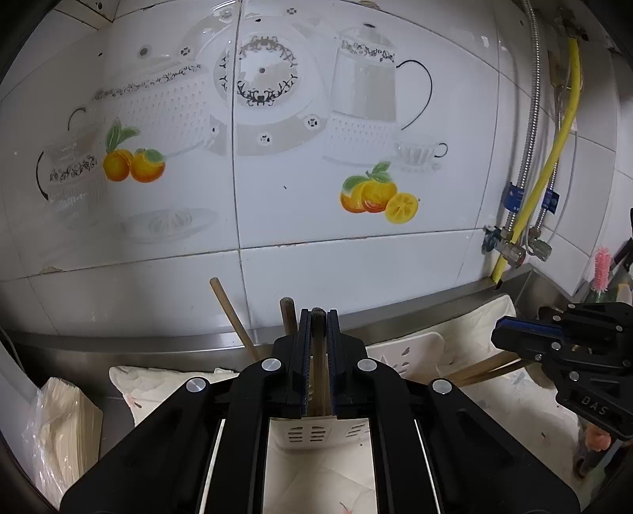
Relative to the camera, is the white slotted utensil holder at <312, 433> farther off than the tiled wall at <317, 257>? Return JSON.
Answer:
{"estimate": false}
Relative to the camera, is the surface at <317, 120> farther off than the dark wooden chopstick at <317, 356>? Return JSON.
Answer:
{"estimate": true}
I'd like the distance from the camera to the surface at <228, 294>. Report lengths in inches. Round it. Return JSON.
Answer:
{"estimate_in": 10}
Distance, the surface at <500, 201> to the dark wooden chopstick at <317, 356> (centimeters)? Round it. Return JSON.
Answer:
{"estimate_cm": 38}
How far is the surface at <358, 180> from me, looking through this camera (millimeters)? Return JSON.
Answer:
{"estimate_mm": 226}
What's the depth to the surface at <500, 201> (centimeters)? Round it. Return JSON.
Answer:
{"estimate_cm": 31}
